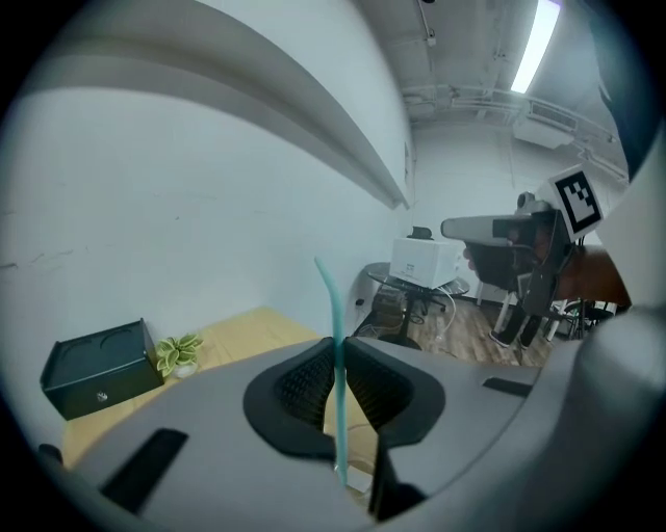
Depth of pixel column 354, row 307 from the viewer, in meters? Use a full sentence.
Pixel column 354, row 307 sits 1.29 m from the camera.

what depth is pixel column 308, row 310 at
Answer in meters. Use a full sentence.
From the lens, pixel column 308, row 310 is about 0.76 m away.

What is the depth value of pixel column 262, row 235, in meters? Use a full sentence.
Pixel column 262, row 235 appears at a camera distance of 0.48 m.

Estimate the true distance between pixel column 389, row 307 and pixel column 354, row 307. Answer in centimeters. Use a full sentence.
distance from pixel column 389, row 307 to pixel column 354, row 307 is roughly 59 cm

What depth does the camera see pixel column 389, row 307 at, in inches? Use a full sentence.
Looking through the camera, pixel column 389, row 307 is about 65 in away.

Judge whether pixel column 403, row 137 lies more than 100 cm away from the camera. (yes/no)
Yes.

